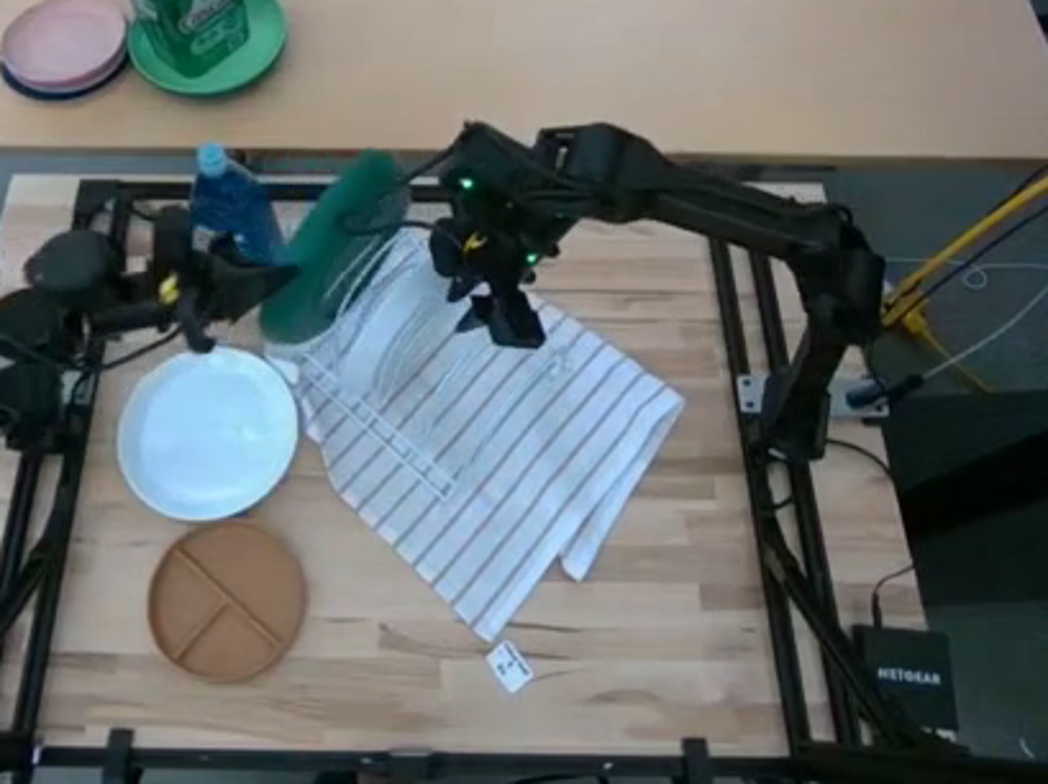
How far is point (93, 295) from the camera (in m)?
0.73
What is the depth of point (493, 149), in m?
0.70
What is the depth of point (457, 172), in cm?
71.3
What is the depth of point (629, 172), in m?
0.66
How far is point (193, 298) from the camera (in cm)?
70.5
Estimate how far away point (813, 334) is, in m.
0.74
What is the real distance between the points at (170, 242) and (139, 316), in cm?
8.4
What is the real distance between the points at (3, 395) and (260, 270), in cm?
35.1
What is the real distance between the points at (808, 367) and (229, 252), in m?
0.59
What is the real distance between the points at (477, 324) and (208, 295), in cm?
27.1
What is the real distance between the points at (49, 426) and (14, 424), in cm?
3.7
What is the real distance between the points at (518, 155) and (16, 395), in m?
0.60
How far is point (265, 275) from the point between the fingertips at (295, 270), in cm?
3.0
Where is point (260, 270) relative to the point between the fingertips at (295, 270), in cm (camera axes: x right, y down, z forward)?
-3.3, 0.1, -0.9
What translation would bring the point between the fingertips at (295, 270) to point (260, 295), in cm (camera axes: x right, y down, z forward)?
-3.4, 2.5, -0.5
